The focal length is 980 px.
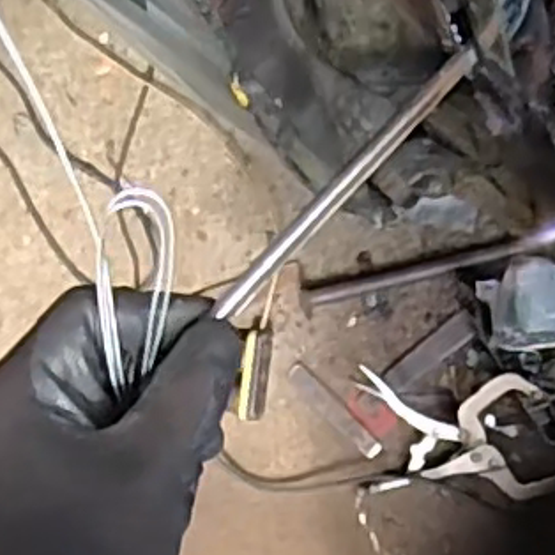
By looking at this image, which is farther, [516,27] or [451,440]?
[451,440]

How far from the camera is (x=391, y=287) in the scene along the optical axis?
48.55 inches

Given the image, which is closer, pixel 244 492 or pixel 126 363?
pixel 126 363

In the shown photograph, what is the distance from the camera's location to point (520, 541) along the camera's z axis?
45.33 inches

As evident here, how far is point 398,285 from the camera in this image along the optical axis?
1226mm

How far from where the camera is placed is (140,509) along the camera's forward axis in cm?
32.2

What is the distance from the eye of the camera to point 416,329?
1.214 metres

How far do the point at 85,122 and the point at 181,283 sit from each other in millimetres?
251

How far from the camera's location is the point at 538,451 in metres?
1.149

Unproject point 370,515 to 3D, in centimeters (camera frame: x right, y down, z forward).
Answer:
(11.5, 29.6, 119.8)

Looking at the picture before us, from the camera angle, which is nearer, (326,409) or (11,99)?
(326,409)

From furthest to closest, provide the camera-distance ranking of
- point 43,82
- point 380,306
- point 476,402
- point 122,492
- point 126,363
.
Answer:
point 43,82, point 380,306, point 476,402, point 126,363, point 122,492

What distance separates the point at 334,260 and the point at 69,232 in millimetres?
354

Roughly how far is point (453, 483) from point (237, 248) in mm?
412

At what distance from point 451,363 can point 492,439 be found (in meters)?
0.106

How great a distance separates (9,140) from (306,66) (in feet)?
3.190

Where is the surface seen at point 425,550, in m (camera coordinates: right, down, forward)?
(0.181, 0.336, 1.175)

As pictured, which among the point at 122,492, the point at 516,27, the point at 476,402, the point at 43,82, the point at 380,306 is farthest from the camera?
the point at 43,82

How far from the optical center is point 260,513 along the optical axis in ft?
4.040

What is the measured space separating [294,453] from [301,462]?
0.015 m

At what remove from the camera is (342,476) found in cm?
121.2

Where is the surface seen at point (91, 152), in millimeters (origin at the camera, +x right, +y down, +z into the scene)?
(-244, -161, 1361)

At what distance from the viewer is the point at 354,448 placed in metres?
1.214
